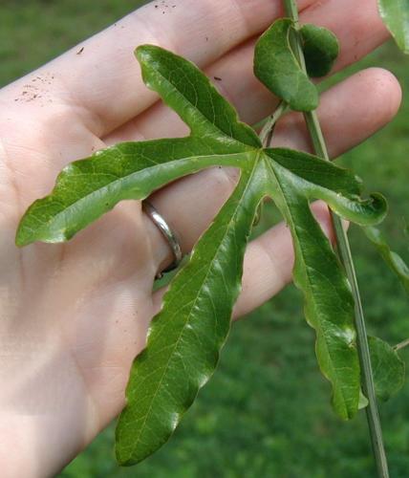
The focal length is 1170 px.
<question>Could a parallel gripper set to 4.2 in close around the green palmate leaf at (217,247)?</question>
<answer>yes</answer>
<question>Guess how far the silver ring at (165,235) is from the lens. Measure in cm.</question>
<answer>Measured from the camera, the silver ring at (165,235) is 32 cm away.</answer>
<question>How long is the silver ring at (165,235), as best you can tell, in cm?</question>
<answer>The true length of the silver ring at (165,235), not its pixel size, is 2 cm.</answer>
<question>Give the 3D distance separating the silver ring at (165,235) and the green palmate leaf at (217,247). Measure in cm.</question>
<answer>Measured in 3D, the distance from the silver ring at (165,235) to the green palmate leaf at (217,247) is 6 cm.</answer>
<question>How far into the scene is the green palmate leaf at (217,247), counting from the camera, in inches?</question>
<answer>From the viewpoint of this photo, the green palmate leaf at (217,247) is 10 in away.</answer>
